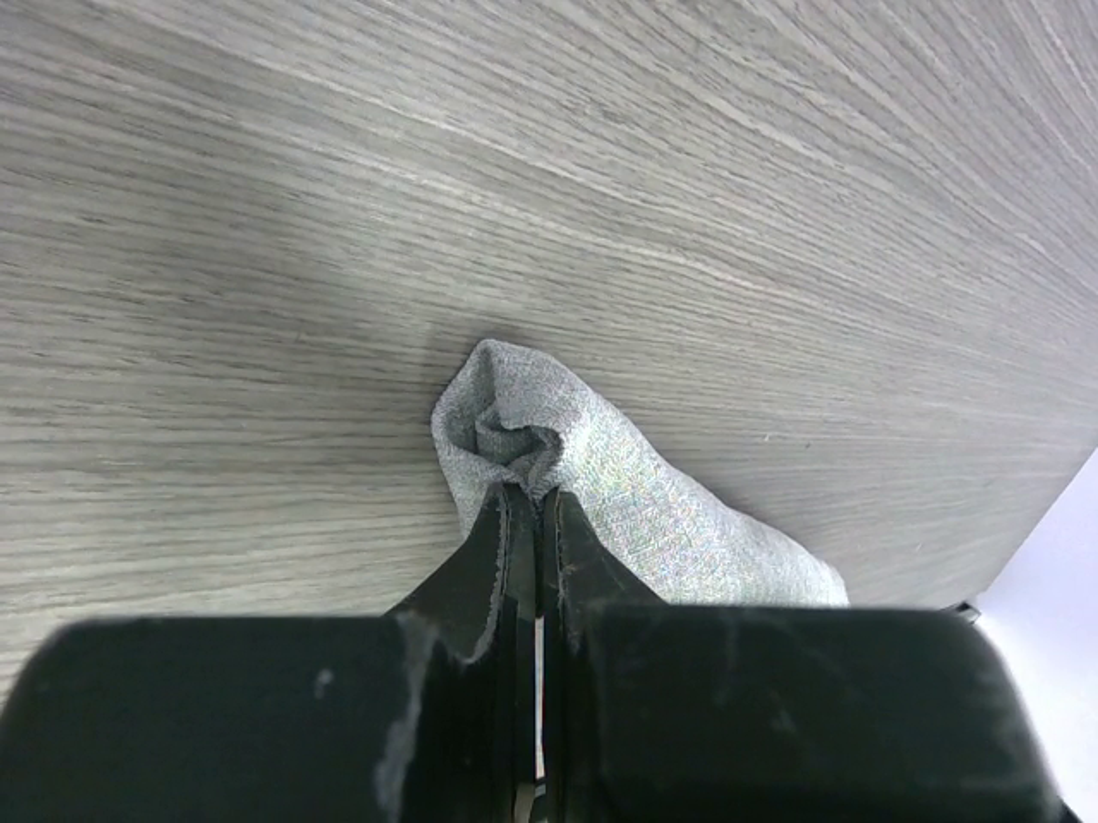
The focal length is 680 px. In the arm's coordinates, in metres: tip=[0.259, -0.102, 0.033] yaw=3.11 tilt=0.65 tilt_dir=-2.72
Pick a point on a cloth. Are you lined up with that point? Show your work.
Cloth: at (517, 419)
Going straight down, the gripper lands at: (511, 473)
Error right in the image: about 0.001 m
Error up in the image: about 0.016 m
Image right, in the arm's axes = (cos(yaw), sin(yaw)) = (cos(3.11), sin(3.11)) = (-1.000, 0.032)
Image up, in the arm's axes = (-sin(yaw), cos(yaw)) = (-0.032, -1.000)
Move = error right * image right + error up * image up = 0.001 * (-1.000, 0.032) + 0.016 * (-0.032, -1.000) = (-0.002, -0.016) m
Target = tip + move = (0.259, -0.102) + (-0.002, -0.016) = (0.257, -0.118) m
Length of the move = sqrt((-0.002)^2 + (-0.016)^2) = 0.016 m
Lined up (within 0.02 m)? 0.016 < 0.02, so yes
